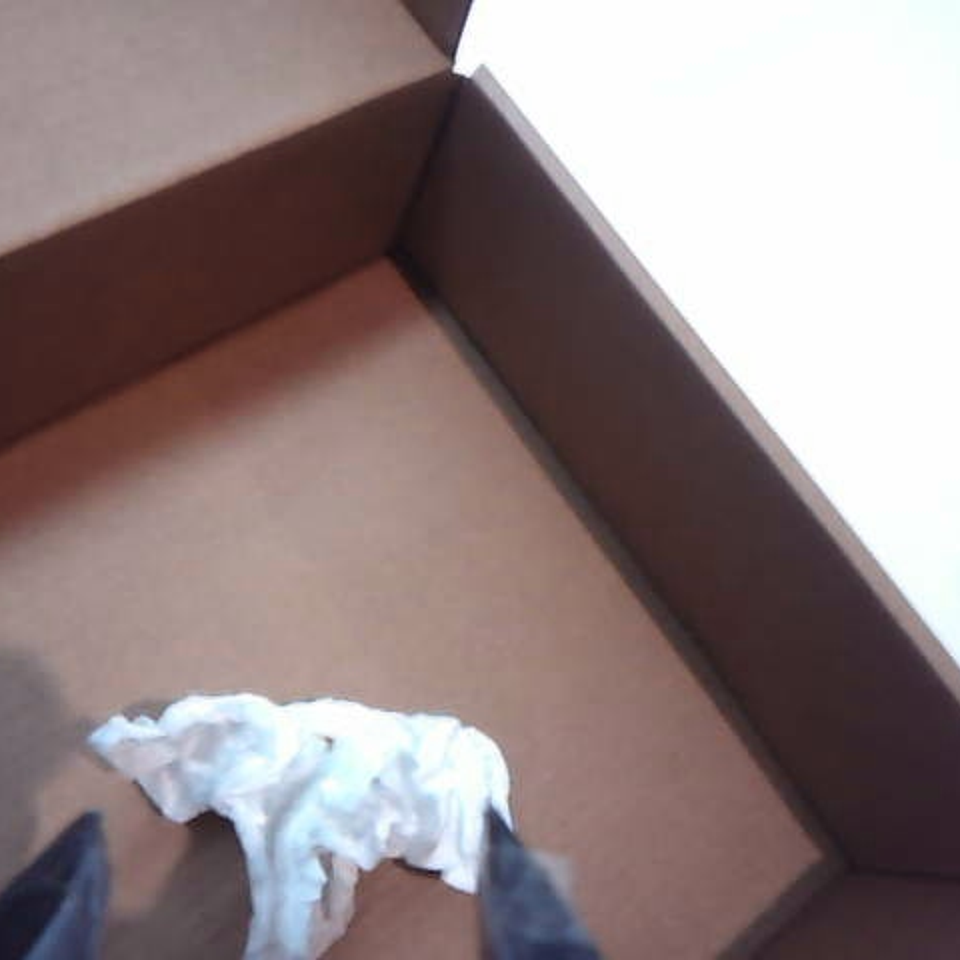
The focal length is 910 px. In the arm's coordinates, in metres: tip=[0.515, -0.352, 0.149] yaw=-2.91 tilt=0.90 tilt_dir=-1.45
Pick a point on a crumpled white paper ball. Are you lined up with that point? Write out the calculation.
Crumpled white paper ball: pixel (313, 785)
Where the gripper would land if lowered straight down: (270, 849)
Offset right in the picture ≈ 0.007 m
Offset up in the picture ≈ 0.011 m
Picture right, in the arm's axes = (cos(yaw), sin(yaw)) = (cos(-2.91), sin(-2.91)) = (-0.973, -0.230)
Picture up, in the arm's axes = (-sin(yaw), cos(yaw)) = (0.230, -0.973)
Move = offset right × picture right + offset up × picture up = 0.007 × (-0.973, -0.230) + 0.011 × (0.230, -0.973) = (-0.004, -0.012) m
Target = tip + move = (0.515, -0.352) + (-0.004, -0.012) = (0.511, -0.364) m
Length of the move = √((-0.004)² + (-0.012)²) = 0.013 m
Lined up (within 0.02 m)? 0.013 < 0.02, so yes
